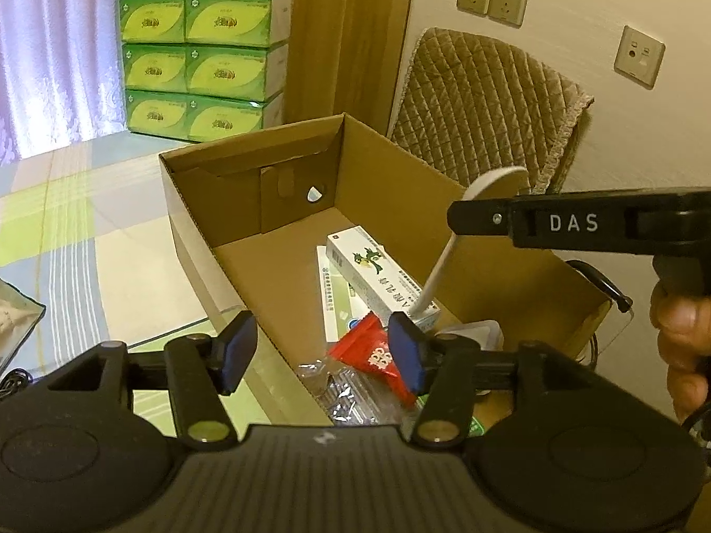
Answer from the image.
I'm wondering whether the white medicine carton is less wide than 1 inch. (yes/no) no
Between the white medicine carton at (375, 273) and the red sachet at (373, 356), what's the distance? 4.1 inches
